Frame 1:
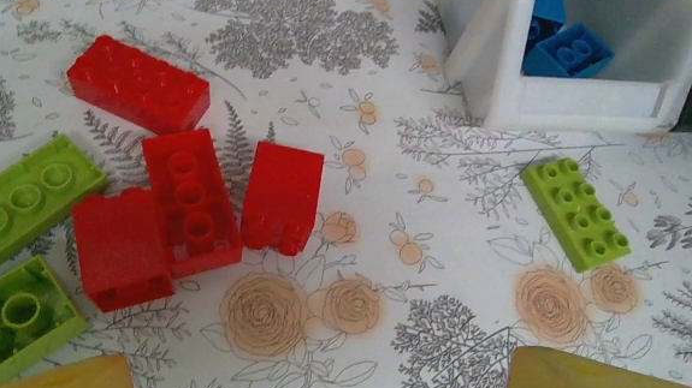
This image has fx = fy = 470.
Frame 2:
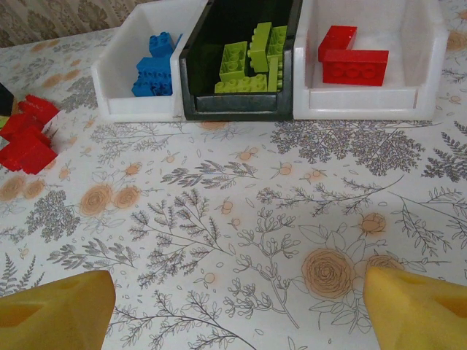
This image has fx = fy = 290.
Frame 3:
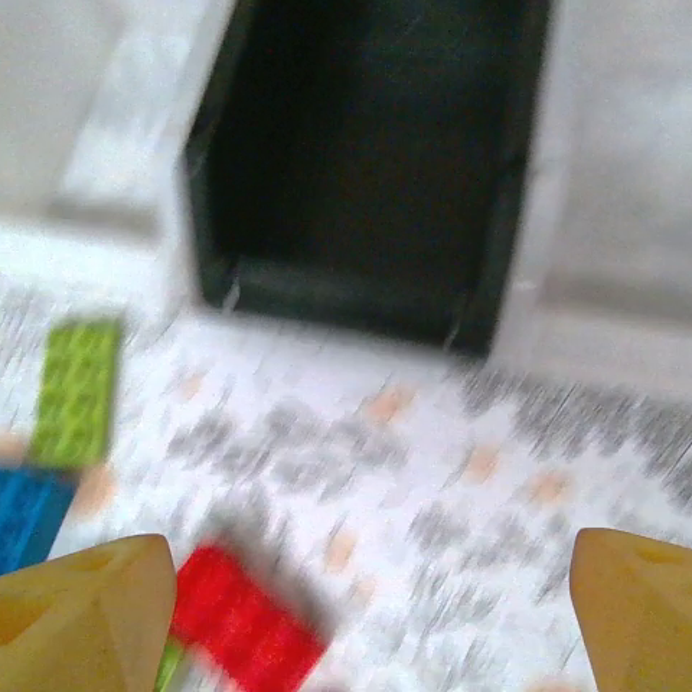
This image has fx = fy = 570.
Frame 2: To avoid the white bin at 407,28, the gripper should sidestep left.
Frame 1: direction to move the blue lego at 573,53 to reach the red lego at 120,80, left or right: left
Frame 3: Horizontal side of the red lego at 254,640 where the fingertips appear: right
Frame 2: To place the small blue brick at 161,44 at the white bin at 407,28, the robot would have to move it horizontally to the right in the image.
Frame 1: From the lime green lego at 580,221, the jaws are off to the left as seen in the photo.
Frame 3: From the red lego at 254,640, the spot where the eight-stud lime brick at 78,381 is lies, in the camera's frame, 89 millimeters to the left, 94 millimeters up and 45 millimeters forward.
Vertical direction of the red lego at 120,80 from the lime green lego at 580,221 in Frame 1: up
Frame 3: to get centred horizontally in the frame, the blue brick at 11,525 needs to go right.
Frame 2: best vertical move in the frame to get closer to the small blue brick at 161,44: up
